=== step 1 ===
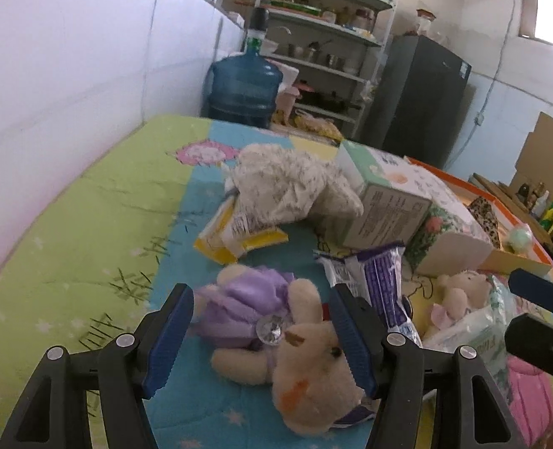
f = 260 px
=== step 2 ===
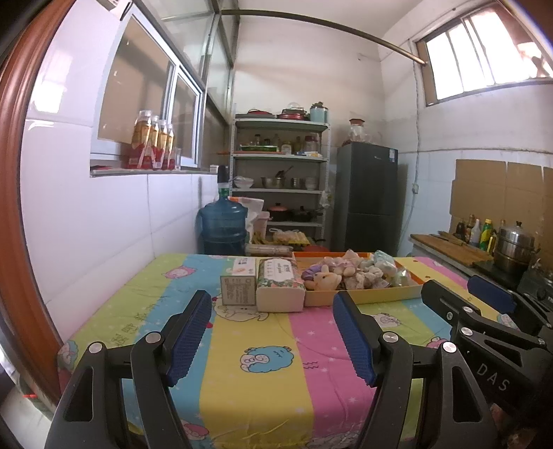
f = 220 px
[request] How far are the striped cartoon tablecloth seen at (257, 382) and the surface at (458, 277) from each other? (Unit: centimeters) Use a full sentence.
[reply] Measured point to point, the striped cartoon tablecloth seen at (257, 382) and the surface at (458, 277) are 67.1 cm apart.
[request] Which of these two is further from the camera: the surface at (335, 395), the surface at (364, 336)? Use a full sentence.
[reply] Between the surface at (364, 336) and the surface at (335, 395), the one that lies farther from the camera is the surface at (335, 395).
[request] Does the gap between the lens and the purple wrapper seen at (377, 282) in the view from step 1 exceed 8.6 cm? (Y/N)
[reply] Y
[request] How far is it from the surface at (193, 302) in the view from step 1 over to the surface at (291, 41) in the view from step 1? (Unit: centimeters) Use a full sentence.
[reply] Taking depth into account, the surface at (193, 302) in the view from step 1 and the surface at (291, 41) in the view from step 1 are 228.6 cm apart.
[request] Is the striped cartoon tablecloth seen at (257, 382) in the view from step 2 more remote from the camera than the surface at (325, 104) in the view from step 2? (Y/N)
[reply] N
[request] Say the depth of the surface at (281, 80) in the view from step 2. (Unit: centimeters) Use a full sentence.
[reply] Looking through the camera, the surface at (281, 80) in the view from step 2 is about 227.5 cm away.
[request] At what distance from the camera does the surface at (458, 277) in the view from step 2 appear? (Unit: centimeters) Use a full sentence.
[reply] The surface at (458, 277) in the view from step 2 sits 49.6 cm from the camera.
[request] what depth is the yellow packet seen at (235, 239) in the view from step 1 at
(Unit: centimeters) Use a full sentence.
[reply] The z-distance from the camera to the yellow packet seen at (235, 239) in the view from step 1 is 16.1 cm.
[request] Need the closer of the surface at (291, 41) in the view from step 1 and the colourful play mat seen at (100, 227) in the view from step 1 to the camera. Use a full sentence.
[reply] Comparing the surface at (291, 41) in the view from step 1 with the colourful play mat seen at (100, 227) in the view from step 1, the nearer to the camera is the colourful play mat seen at (100, 227) in the view from step 1.
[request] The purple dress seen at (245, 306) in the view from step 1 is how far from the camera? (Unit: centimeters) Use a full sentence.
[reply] Measured from the camera, the purple dress seen at (245, 306) in the view from step 1 is 11.8 cm away.
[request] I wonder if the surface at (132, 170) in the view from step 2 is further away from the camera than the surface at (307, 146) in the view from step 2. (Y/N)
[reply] N
